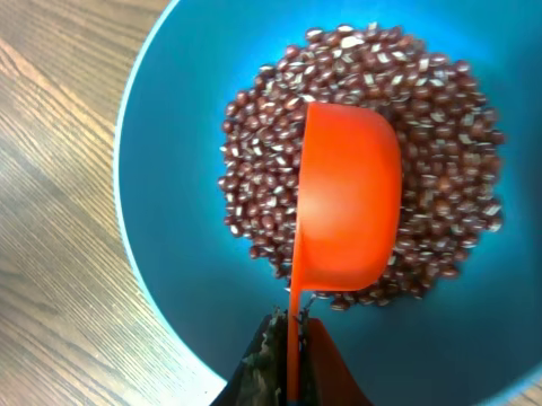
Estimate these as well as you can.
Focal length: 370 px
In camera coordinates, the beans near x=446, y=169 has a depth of 145 mm.
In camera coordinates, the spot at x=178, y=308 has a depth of 150 mm.
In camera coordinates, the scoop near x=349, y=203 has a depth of 95 mm.
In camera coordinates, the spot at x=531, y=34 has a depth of 104 mm.
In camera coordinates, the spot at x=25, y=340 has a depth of 341 mm.
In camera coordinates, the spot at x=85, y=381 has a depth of 317 mm.
